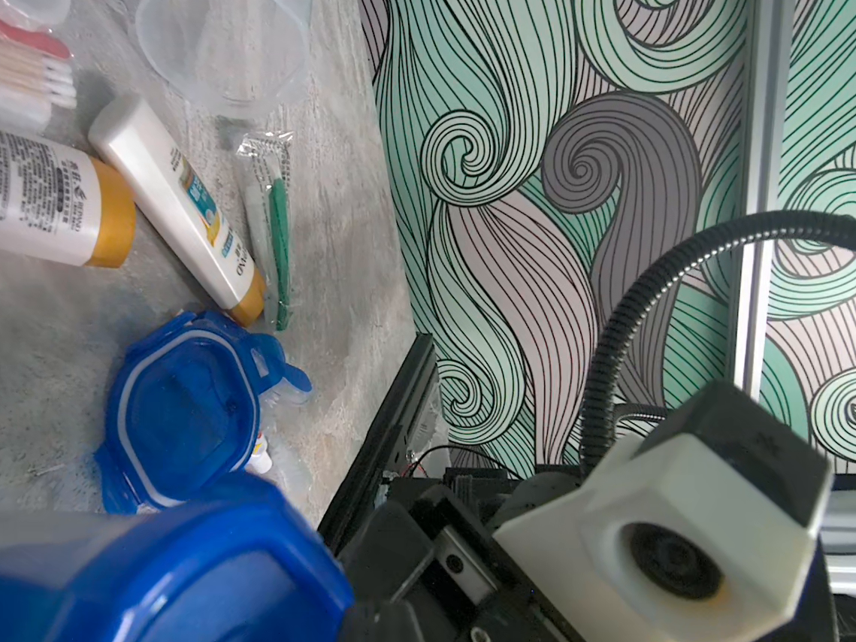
Could a parallel gripper set to 7 cm close around the blue lid at (182, 413)?

No

Where along the depth axis is the blue lid at (182, 413), counting from the camera? Tell me briefly.

The distance between the lens and the blue lid at (182, 413) is 24.4 cm.

